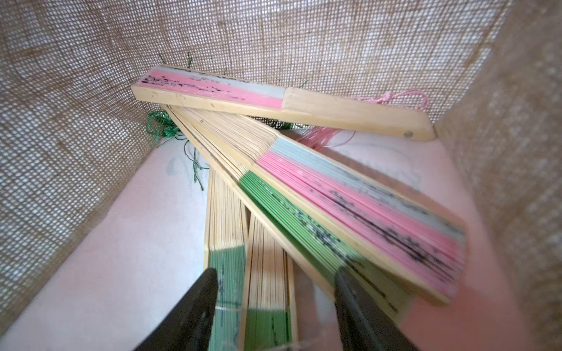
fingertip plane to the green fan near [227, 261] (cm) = 1.7
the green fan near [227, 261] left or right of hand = left
